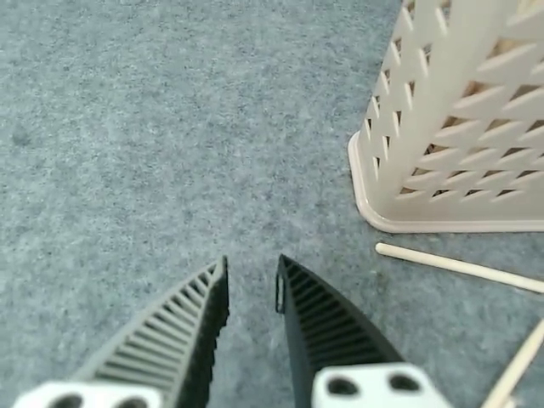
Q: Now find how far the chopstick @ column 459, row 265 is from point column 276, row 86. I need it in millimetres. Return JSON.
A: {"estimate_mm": 164}
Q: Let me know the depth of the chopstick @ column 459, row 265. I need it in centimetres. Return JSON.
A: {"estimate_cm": 18.7}
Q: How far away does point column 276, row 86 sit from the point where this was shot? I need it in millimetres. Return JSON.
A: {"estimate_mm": 267}
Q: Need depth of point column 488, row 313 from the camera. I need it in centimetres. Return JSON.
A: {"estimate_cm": 17.8}
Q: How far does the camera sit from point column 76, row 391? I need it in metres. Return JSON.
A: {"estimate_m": 0.072}
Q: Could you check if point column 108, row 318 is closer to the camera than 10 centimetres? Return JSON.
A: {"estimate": false}
